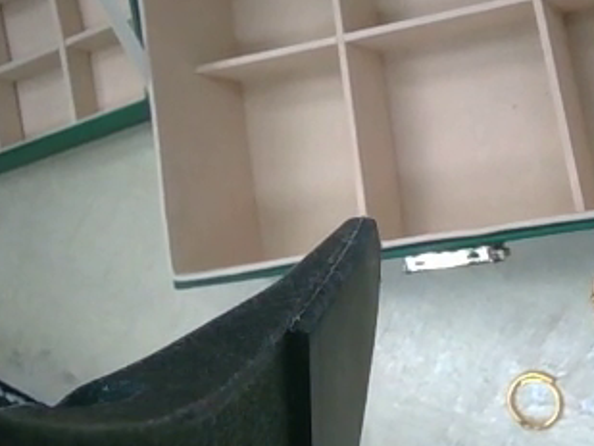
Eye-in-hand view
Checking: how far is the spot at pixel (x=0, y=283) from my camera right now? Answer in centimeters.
Approximately 47.7 cm
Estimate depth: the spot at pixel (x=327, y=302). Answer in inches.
Approximately 4.1 in
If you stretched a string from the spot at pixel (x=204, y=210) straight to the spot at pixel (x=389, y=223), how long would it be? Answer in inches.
Approximately 2.9 in
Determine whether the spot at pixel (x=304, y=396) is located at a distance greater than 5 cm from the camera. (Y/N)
Y
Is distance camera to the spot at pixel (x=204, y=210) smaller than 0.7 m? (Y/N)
Y
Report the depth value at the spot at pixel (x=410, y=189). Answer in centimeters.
Approximately 34.3 cm
